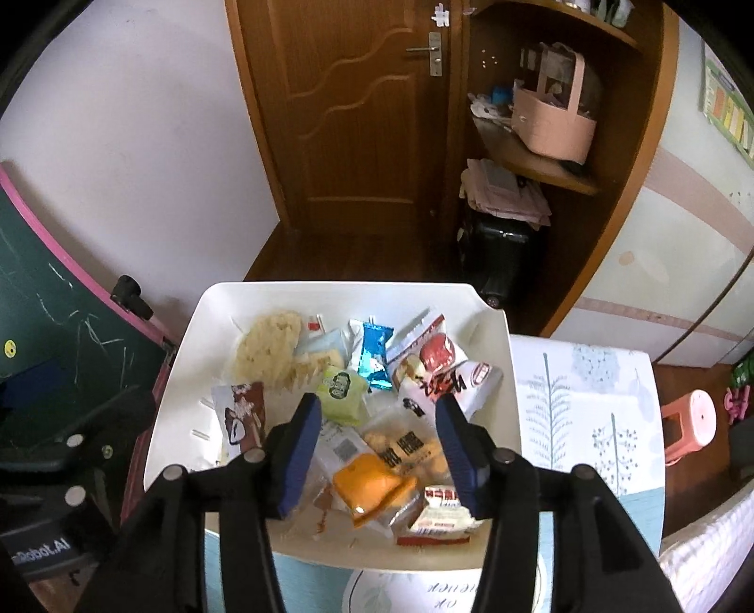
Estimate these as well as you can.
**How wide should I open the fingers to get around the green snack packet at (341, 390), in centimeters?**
That'd be about 4.0 cm.

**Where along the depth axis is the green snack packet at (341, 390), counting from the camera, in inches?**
9.6 in, roughly.

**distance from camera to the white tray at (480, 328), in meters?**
It's 0.284 m away.

